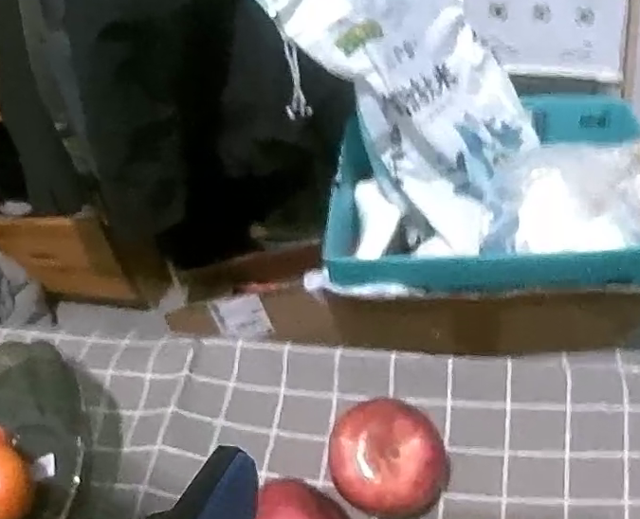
The surface at x=320, y=93 and the surface at x=532, y=442: which of them is farther from the lens? Answer: The surface at x=320, y=93 lies farther out.
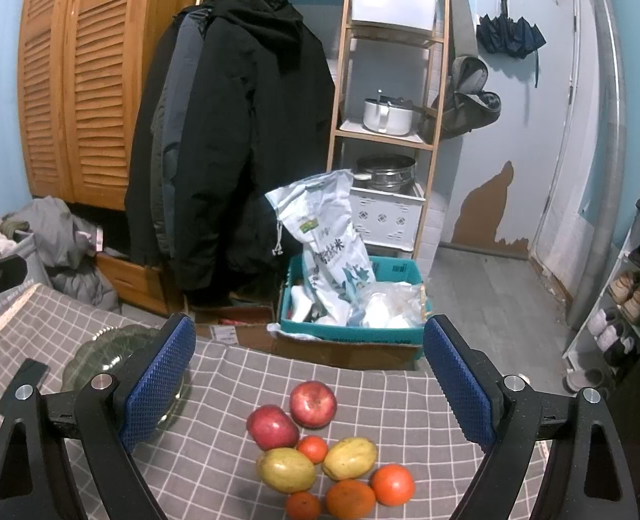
The surface at x=93, y=181 and the surface at x=186, y=163: which of them is farther from the lens? Answer: The surface at x=93, y=181 lies farther out.
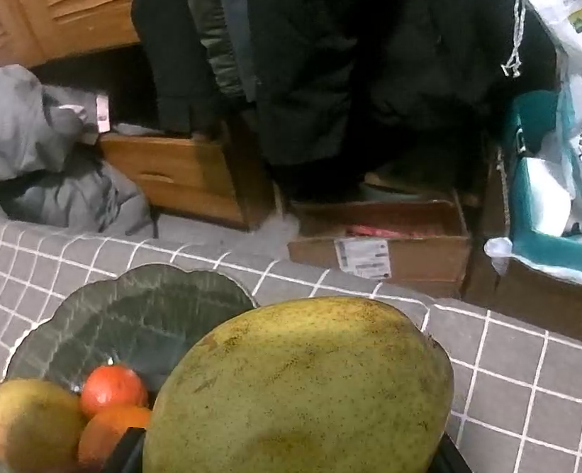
The surface at x=282, y=91 and the surface at x=187, y=381: which of them is farther from the lens? Answer: The surface at x=282, y=91 lies farther out.
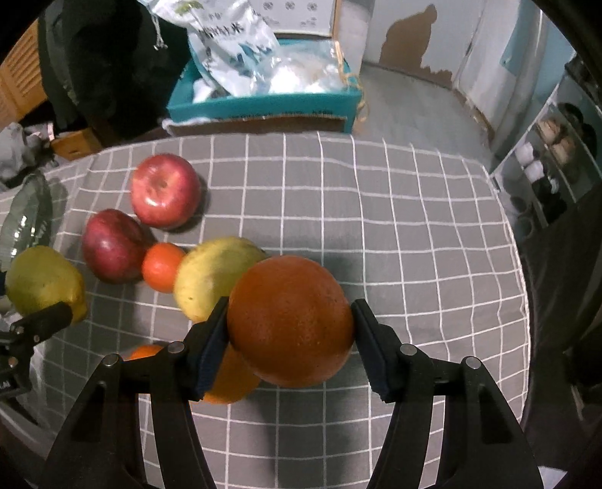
The surface at x=160, y=385 and the surface at x=129, y=279: which of them is farther from the lens? Answer: The surface at x=129, y=279 lies farther out.
